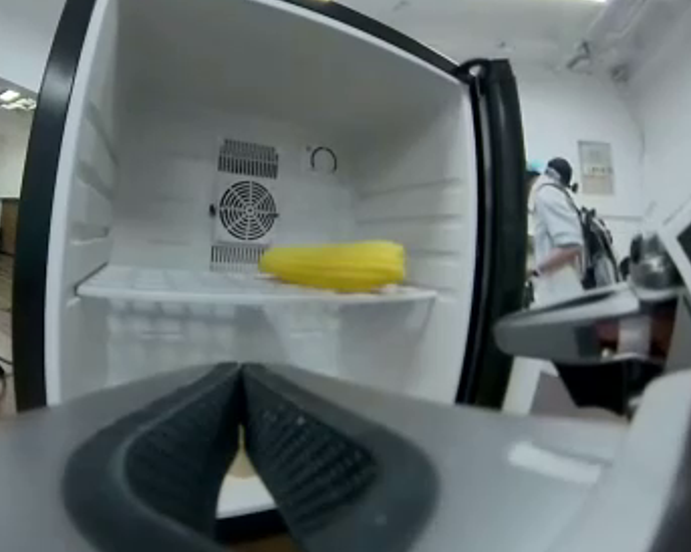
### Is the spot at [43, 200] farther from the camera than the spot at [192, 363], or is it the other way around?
the spot at [192, 363]

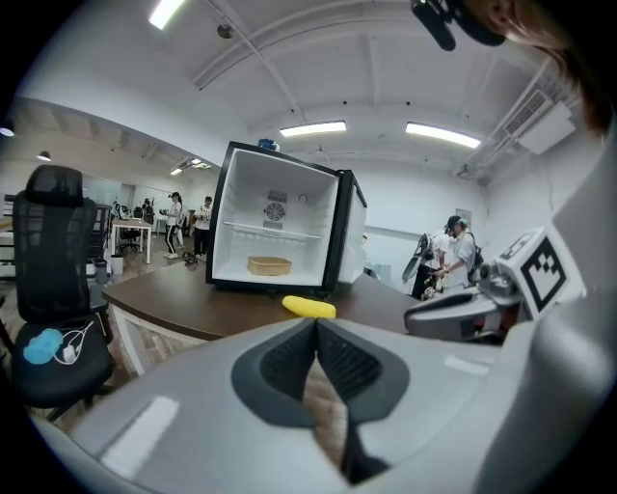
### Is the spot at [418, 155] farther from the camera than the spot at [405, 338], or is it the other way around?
the spot at [418, 155]

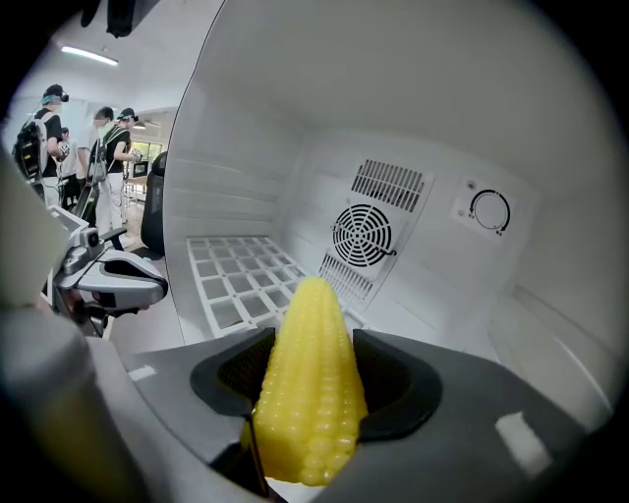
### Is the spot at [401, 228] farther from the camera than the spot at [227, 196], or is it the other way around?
the spot at [227, 196]

